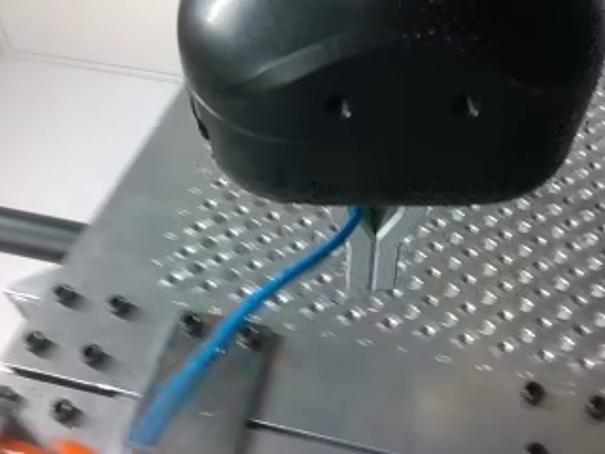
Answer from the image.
From the camera's point of view, which is nearer: point (x=494, y=237) or point (x=562, y=398)?
a. point (x=494, y=237)
b. point (x=562, y=398)
=> b.
